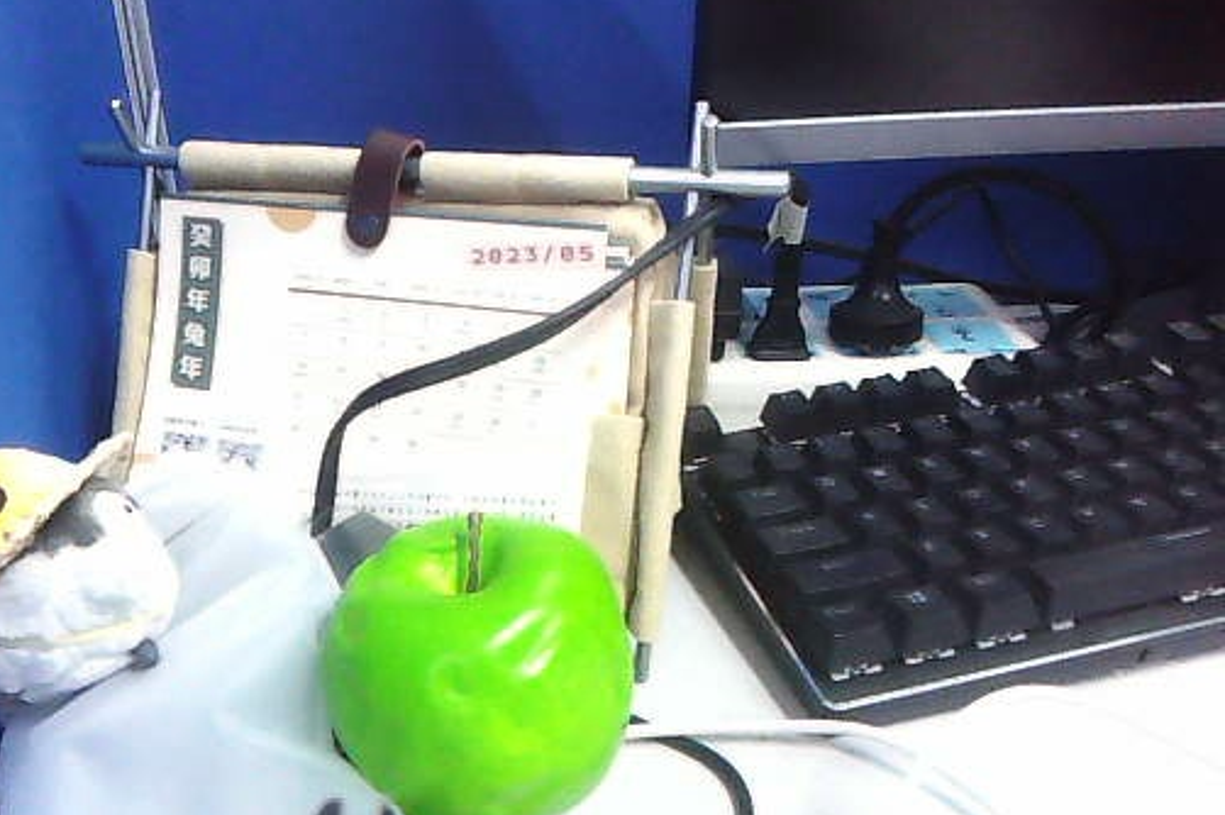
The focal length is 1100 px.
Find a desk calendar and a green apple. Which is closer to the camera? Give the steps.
Desk calendar: at (284, 315), depth ~ 37.4 cm
Green apple: at (474, 655), depth ~ 25.9 cm
Compare the depths: 25.9 < 37.4
Closer to the camera: green apple
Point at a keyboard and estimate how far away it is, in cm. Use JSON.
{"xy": [928, 545], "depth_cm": 34.7}
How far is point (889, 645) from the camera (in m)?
0.322
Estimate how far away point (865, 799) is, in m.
0.306
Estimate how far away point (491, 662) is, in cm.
25.8
